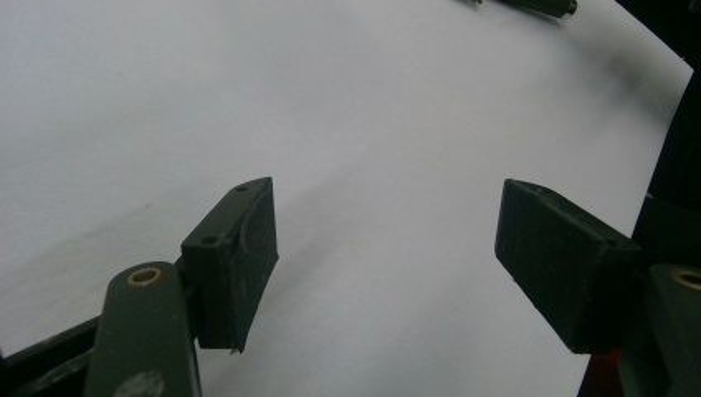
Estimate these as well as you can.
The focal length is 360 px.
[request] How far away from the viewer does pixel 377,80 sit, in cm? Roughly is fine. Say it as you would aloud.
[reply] Twenty-two centimetres
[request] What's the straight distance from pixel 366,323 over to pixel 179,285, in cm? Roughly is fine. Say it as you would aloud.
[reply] Ten centimetres
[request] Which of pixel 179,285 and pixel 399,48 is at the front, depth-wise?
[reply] Pixel 179,285
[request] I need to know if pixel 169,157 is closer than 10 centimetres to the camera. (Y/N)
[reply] N
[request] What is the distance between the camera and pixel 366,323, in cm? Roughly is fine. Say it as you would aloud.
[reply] Fifteen centimetres
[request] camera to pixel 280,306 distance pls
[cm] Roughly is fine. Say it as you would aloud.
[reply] Fourteen centimetres
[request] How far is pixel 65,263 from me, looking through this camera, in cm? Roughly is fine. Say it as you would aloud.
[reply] Twelve centimetres
